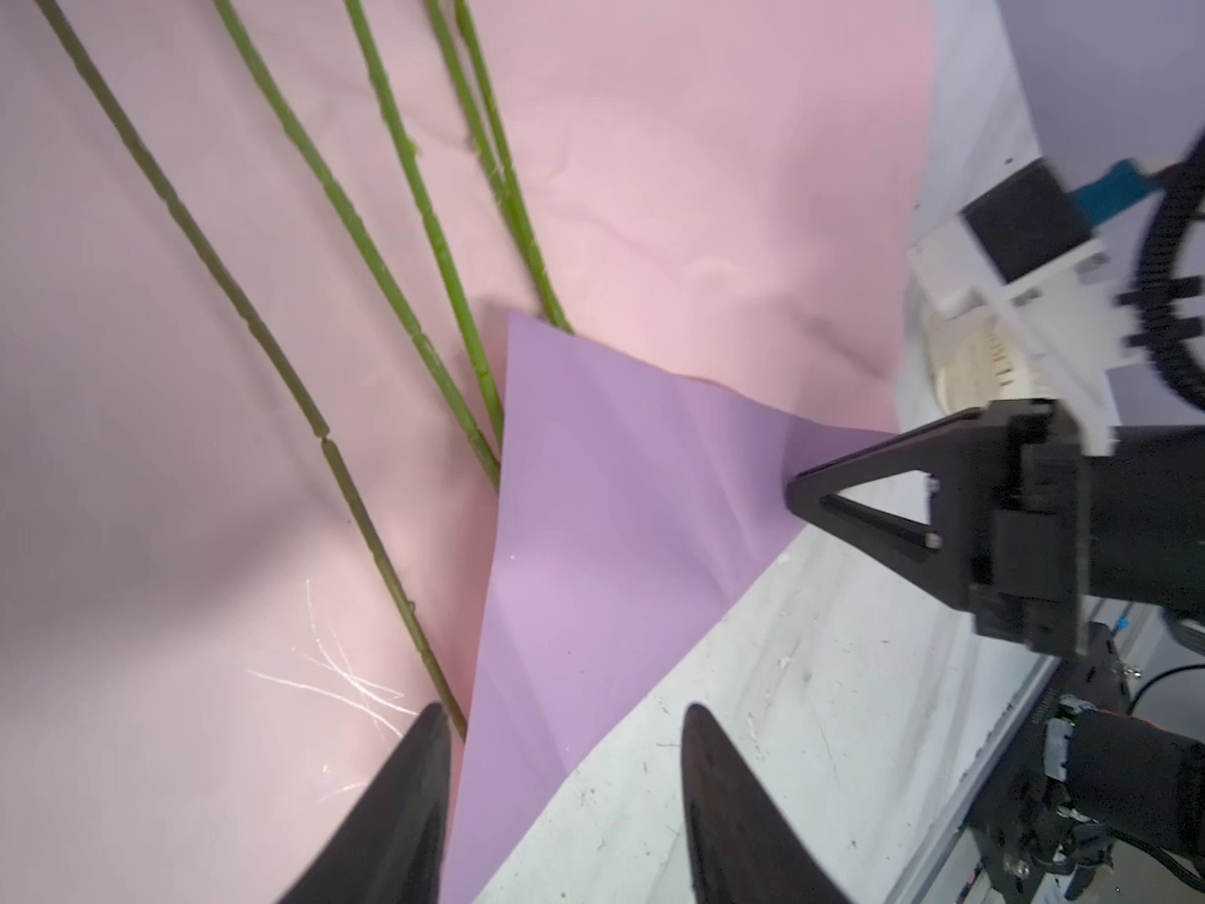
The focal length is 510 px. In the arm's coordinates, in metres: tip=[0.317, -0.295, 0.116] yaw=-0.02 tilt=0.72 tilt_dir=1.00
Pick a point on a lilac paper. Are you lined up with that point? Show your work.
Lilac paper: at (647, 522)
Going straight down, the gripper lands at: (455, 635)
Error right in the image ~ 0.081 m
Error up in the image ~ 0.036 m
Image right, in the arm's axes = (cos(yaw), sin(yaw)) = (cos(-0.02), sin(-0.02)) = (1.000, -0.020)
Image up, in the arm's axes = (-sin(yaw), cos(yaw)) = (0.020, 1.000)
Move = error right * image right + error up * image up = 0.081 * (1.000, -0.020) + 0.036 * (0.020, 1.000) = (0.082, 0.034) m
New position = tip + move = (0.317, -0.295) + (0.082, 0.034) = (0.399, -0.261) m
Length of the move = sqrt(0.082**2 + 0.034**2) = 0.089 m
Lined up (within 0.02 m)? 0.089 >= 0.02, so no
